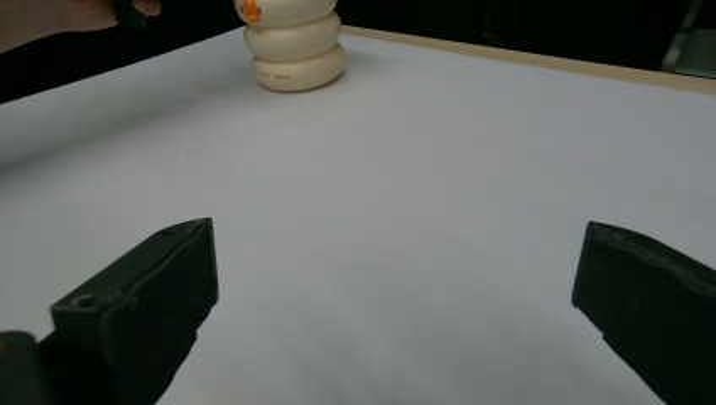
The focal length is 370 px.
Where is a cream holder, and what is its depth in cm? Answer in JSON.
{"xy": [291, 32], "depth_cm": 34.7}
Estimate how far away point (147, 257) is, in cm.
7.1
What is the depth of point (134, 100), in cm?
42.0
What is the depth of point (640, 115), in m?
0.289
